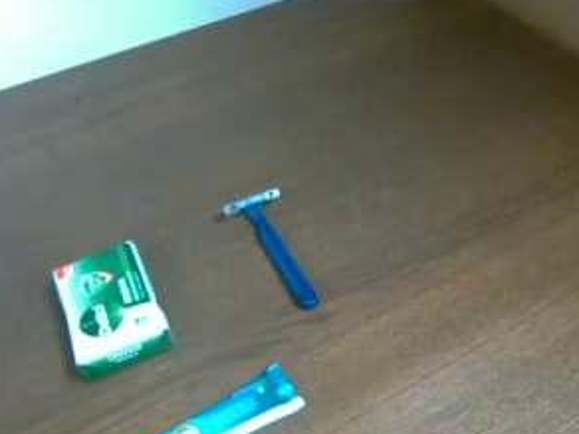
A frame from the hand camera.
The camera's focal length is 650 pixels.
Question: Of the green packet and the blue razor at (248, 205), which is a longer way from the camera?
Answer: the blue razor

Question: Is the green packet's width bigger than 11 cm? Return a boolean.
Answer: false

Question: depth of the toothpaste tube at (266, 401)
Answer: roughly 38.4 cm

